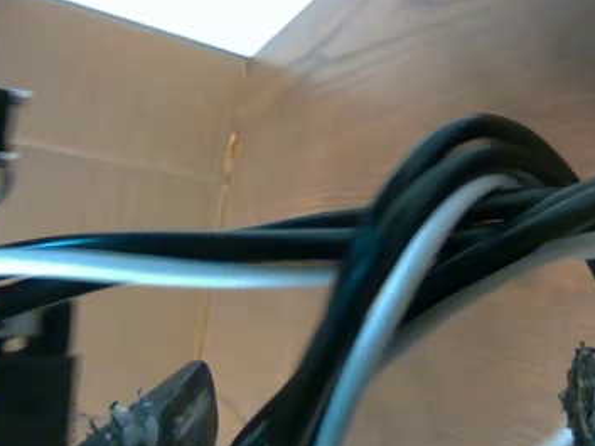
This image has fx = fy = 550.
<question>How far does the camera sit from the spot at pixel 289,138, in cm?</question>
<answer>I'd say 70.5 cm.</answer>
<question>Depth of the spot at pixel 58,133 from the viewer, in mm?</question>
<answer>The spot at pixel 58,133 sits about 859 mm away.</answer>
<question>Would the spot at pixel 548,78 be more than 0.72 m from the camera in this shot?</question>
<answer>no</answer>
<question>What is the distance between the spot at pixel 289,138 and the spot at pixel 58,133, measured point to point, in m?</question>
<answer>Around 0.373 m.</answer>
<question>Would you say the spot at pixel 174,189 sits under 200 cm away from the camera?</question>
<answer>yes</answer>
